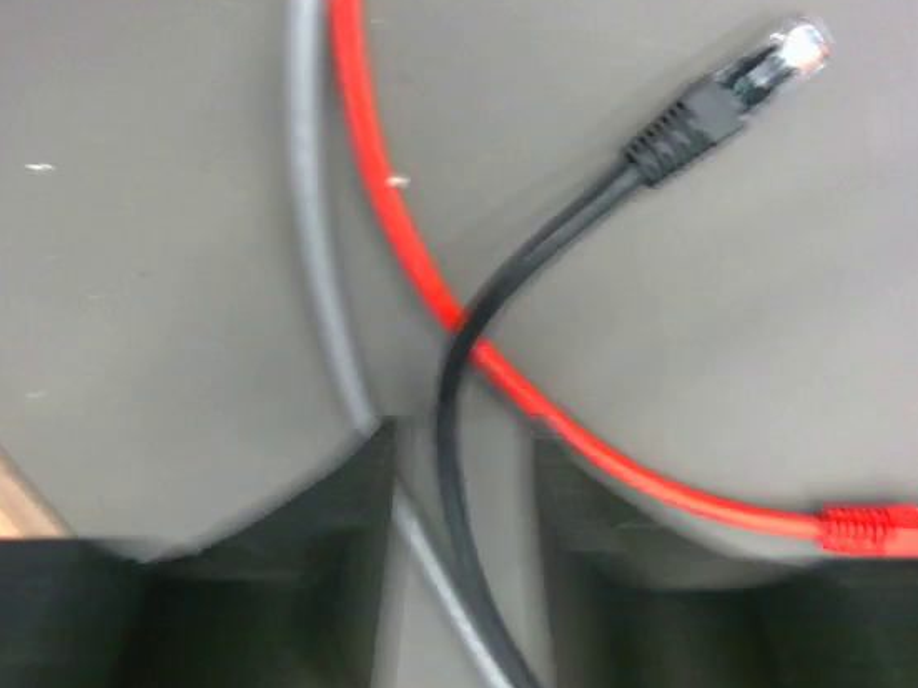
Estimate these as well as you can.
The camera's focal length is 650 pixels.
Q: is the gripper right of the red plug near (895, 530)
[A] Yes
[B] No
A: B
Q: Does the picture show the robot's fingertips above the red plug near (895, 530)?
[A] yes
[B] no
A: A
